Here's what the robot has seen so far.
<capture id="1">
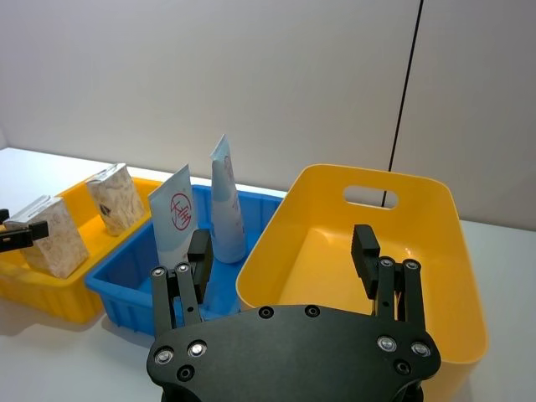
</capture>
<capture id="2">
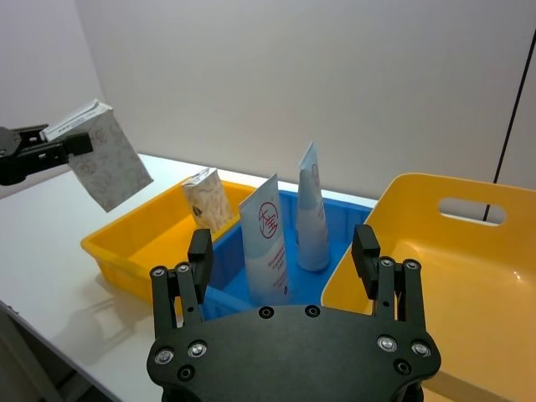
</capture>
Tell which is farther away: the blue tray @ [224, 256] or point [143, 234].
point [143, 234]
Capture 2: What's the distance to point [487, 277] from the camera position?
39.6 centimeters
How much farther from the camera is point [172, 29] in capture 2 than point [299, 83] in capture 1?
13.5 centimeters
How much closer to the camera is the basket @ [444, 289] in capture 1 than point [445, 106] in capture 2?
13.0 centimeters
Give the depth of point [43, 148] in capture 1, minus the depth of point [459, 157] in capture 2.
32.2 centimeters
